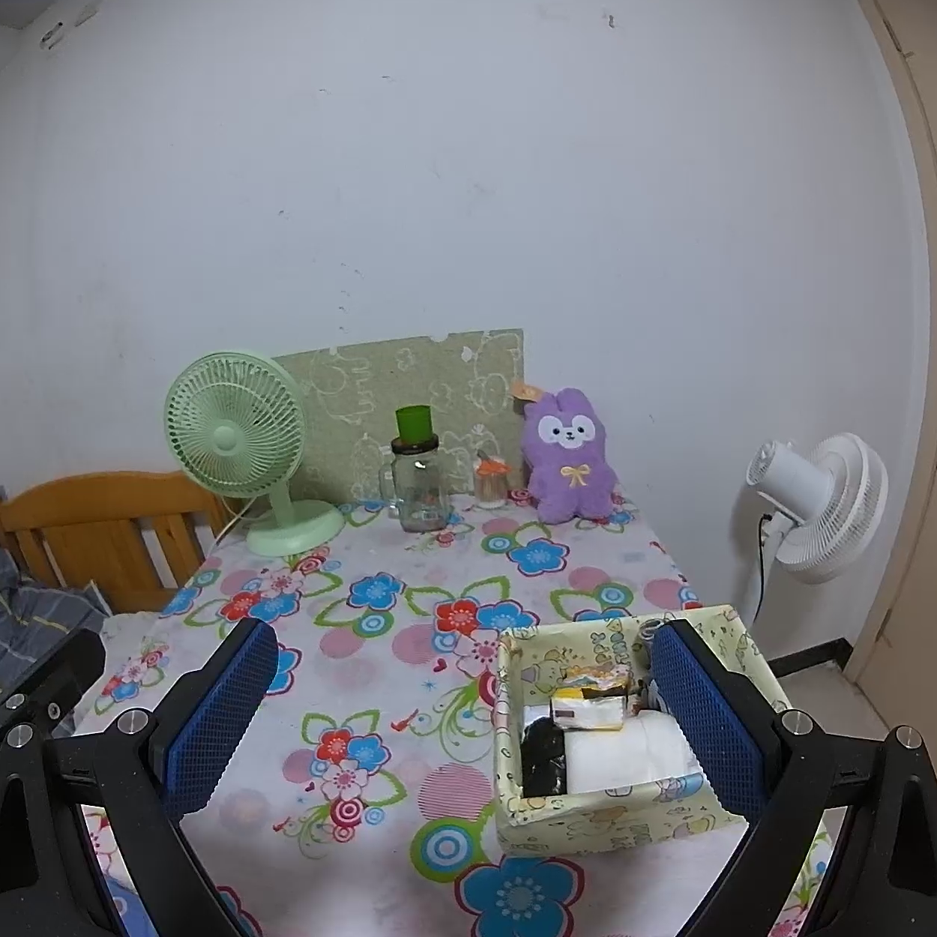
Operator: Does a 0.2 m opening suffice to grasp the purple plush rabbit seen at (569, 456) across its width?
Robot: Yes.
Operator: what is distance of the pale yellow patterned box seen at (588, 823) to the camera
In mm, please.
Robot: 209 mm.
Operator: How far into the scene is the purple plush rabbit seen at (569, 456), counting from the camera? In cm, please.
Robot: The depth is 68.7 cm.
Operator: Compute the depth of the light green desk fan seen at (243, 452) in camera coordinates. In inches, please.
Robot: Roughly 22.5 in from the viewpoint.
